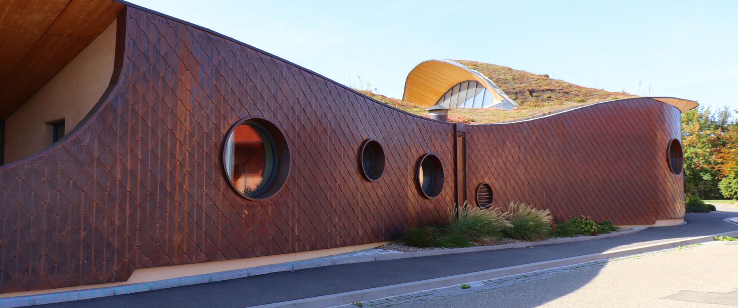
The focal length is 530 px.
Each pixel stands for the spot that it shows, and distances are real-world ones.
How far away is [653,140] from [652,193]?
1.87 m

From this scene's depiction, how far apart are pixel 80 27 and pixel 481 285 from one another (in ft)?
23.1

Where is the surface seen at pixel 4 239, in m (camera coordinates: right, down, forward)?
(-4.16, 0.98, 6.01)

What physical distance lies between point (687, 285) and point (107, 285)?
8.18 metres

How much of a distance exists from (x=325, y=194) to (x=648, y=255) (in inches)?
286

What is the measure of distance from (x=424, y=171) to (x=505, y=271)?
188 inches

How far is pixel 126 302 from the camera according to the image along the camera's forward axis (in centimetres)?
631

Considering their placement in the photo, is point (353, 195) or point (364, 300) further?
point (353, 195)

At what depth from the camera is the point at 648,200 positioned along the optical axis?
18422 mm

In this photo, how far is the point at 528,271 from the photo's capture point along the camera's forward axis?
9.21 metres

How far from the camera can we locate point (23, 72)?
31.1 feet

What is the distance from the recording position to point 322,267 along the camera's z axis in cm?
918

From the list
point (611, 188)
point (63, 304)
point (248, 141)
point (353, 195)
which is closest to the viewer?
point (63, 304)

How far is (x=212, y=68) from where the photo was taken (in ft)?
27.9

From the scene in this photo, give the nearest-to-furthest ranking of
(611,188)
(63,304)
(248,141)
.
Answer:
(63,304)
(248,141)
(611,188)

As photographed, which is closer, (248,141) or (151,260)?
(151,260)

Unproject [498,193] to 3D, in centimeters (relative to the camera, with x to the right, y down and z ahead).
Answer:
(355, 107, 1452)

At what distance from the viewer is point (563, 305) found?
6.37 meters

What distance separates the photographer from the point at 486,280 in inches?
329

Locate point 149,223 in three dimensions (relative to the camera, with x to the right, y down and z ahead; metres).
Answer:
(-3.10, 0.98, 7.44)

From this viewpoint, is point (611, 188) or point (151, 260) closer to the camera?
point (151, 260)

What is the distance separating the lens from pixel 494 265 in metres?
9.45

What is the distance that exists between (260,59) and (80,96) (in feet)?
9.74
